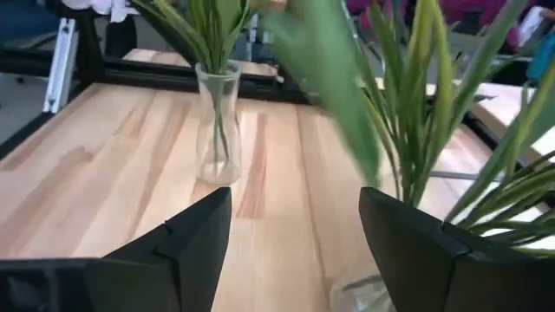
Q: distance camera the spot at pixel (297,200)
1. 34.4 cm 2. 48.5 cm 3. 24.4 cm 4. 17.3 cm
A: 1
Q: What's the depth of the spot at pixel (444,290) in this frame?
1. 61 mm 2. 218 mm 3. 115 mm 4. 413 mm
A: 1
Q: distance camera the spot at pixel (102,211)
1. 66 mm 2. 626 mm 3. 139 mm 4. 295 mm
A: 4
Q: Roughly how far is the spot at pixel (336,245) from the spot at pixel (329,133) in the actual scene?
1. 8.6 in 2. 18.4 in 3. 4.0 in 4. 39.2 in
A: 1
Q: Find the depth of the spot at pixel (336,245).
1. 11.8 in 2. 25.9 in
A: 1
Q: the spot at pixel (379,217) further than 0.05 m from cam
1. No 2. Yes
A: 2
